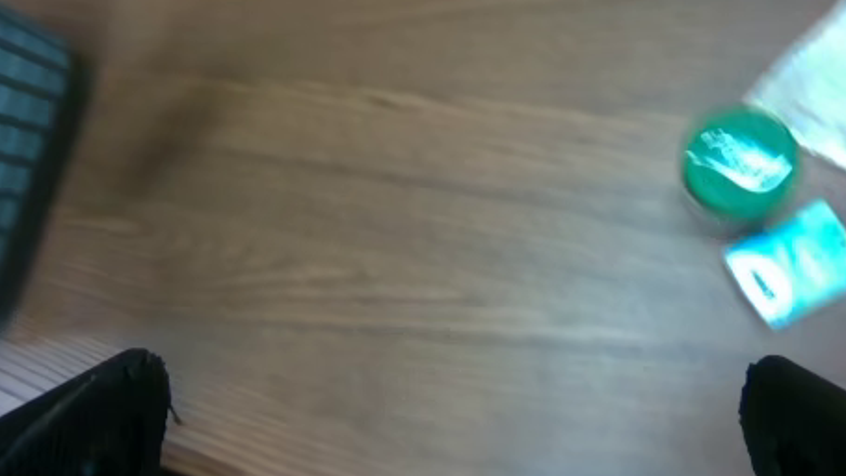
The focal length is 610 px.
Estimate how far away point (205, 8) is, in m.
0.654
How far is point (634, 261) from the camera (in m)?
0.442
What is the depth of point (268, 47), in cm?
61.0
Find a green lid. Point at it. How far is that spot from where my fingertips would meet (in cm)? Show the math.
Where the fingertips would meet: at (458, 384), depth: about 9.5 cm
Green lid: at (739, 149), depth: about 35.2 cm
Ahead = object depth - fingertip depth = 35.2 - 9.5 = 25.7 cm
Right of the fingertips: about 16.4 cm
Down from the fingertips: about -4.3 cm
Total distance = sqrt(ahead^2 + right^2 + down^2) = sqrt(25.7^2 + 16.4^2 + (-4.3)^2) = 30.8 cm
